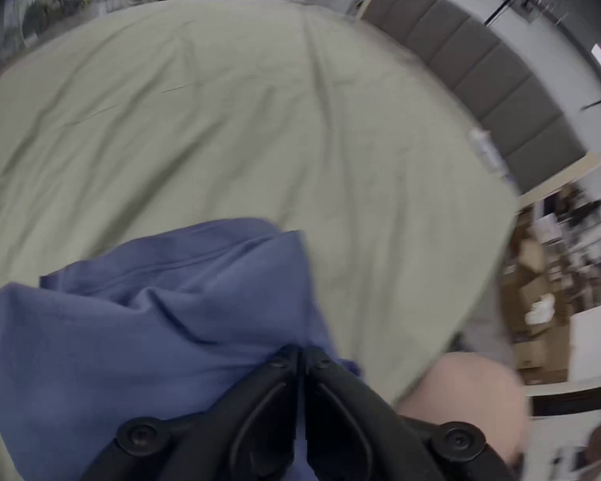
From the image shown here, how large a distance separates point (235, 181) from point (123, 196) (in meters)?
0.084

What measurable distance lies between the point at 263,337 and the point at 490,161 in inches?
27.01

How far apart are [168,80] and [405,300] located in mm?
334

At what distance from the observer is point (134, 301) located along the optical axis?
0.320 feet

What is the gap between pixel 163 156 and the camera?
14.5 cm

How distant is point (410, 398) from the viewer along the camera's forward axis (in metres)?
0.145

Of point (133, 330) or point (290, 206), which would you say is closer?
point (133, 330)

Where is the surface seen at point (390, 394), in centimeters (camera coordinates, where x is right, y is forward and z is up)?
(7.1, 13.9, -12.2)

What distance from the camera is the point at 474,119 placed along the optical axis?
1.827 ft

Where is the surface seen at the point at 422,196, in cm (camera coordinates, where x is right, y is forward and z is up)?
(14.4, 23.6, 5.4)

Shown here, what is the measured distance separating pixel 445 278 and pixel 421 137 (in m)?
0.233

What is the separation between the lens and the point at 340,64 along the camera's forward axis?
12.37 inches

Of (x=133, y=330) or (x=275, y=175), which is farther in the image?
(x=275, y=175)

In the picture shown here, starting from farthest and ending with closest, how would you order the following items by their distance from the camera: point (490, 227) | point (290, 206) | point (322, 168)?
point (490, 227) > point (322, 168) > point (290, 206)

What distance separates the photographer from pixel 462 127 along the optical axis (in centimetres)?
44.6

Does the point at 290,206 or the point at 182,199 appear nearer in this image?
the point at 182,199

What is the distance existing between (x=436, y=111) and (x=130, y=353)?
0.629m

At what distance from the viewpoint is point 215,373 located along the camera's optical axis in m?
0.093

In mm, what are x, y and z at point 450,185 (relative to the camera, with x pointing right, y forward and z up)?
(226, 280, 86)

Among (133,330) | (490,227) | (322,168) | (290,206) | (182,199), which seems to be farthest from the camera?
(490,227)

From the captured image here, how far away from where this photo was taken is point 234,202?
151mm

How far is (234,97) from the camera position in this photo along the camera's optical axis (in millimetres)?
193

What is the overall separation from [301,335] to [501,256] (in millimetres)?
398
